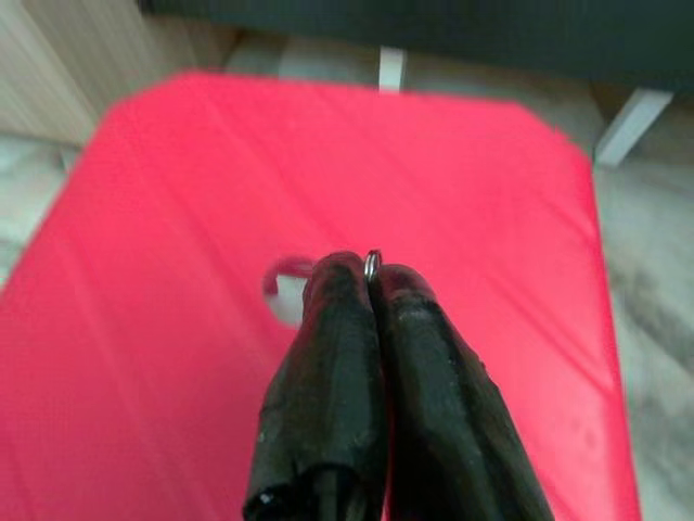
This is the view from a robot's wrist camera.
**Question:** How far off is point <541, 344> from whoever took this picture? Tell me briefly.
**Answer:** About 16.0 centimeters.

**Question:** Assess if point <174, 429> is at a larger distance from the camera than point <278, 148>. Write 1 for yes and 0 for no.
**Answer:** 0

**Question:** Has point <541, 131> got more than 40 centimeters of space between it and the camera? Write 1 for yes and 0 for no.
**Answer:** 0

